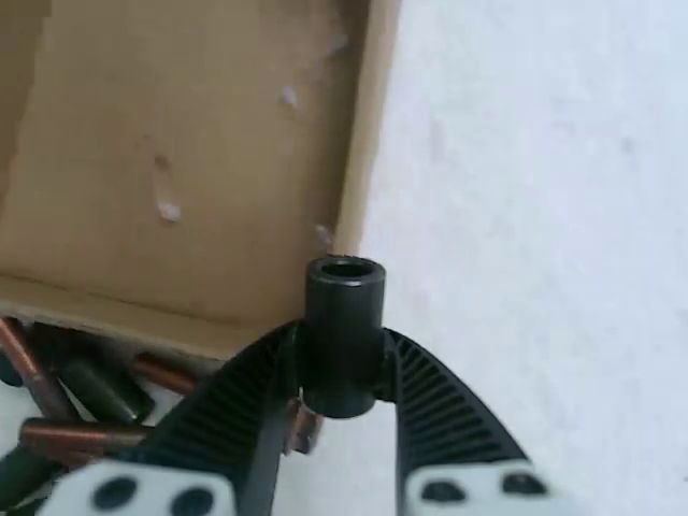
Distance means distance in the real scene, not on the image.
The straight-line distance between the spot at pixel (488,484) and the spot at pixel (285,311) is 11.5 cm.
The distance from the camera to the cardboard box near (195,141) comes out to 18.3 cm.
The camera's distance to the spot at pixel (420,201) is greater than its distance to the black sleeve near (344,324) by 7.0 cm.
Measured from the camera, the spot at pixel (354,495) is 17.6 cm away.
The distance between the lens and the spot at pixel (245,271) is 18.0 cm.
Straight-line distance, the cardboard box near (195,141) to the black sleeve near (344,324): 11.0 cm.
